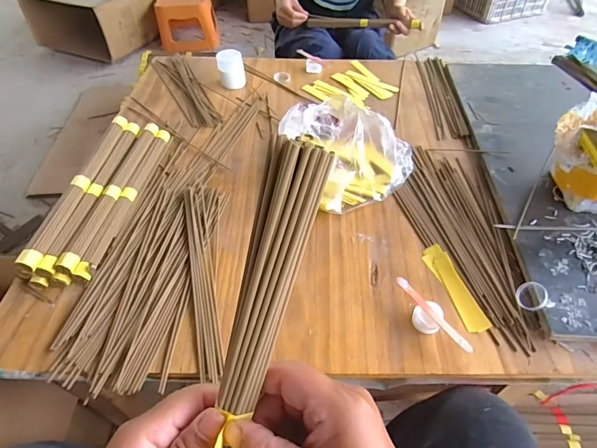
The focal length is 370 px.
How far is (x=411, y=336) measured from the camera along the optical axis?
1.533 feet

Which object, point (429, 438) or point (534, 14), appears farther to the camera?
point (534, 14)

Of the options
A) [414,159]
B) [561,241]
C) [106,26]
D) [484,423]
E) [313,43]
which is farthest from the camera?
[106,26]

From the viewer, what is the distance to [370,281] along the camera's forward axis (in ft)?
1.712

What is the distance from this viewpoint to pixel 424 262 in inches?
21.13

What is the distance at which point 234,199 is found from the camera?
0.625 metres

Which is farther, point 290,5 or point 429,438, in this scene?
point 290,5

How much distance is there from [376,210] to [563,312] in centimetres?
29.1

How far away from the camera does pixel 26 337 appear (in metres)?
0.485

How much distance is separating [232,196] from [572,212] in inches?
21.51

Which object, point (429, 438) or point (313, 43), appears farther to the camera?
point (313, 43)

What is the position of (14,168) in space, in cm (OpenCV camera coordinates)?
(-96.4, -18.9, 135.1)

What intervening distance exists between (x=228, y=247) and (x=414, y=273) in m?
0.276

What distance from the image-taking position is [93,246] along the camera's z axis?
55.0 cm

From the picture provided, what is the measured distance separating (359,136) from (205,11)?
1.504 m

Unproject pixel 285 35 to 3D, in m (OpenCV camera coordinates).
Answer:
(-0.036, -0.585, 1.166)

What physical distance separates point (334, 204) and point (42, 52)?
1.951 metres

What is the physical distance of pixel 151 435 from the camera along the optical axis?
0.201 m

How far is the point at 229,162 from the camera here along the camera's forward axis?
0.687 metres

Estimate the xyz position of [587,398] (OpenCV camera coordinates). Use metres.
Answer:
(0.648, 0.390, 0.790)

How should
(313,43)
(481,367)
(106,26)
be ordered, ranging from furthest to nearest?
(106,26), (313,43), (481,367)

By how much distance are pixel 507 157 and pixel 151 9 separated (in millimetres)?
1829

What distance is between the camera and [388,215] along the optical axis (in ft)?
1.955
